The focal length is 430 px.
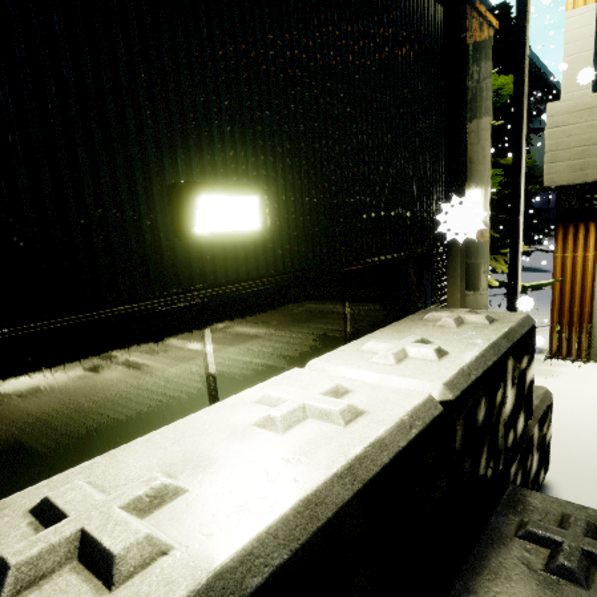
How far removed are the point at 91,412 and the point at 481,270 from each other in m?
4.89

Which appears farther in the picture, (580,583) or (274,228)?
(274,228)

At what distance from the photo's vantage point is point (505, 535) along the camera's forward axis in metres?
2.38

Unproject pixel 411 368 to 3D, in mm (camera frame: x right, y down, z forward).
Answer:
(644, 404, 2395)

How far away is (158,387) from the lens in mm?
2328

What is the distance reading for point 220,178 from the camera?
2.45m

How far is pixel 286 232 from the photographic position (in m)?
2.89

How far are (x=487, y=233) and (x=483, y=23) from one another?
7.76 ft

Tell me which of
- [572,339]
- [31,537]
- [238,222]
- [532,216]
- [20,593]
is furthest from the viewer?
[532,216]

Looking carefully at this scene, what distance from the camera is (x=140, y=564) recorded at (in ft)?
3.48

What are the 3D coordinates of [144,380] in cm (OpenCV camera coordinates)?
(-82, 44, 226)

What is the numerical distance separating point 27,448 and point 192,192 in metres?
1.37

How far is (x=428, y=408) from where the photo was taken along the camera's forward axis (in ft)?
6.38

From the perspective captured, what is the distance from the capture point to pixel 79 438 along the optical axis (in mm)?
2008

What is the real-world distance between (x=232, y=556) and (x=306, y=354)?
2260 millimetres

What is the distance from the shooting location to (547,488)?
14.5 feet

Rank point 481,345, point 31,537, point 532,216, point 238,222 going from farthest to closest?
point 532,216 → point 481,345 → point 238,222 → point 31,537

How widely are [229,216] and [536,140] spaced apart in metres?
50.1

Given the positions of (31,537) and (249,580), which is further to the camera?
(31,537)

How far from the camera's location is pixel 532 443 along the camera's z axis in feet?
12.2

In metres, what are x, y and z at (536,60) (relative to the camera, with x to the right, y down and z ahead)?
(20.30, -20.21, 37.26)

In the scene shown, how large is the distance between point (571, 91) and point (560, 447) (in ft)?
21.6

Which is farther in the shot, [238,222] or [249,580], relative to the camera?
[238,222]
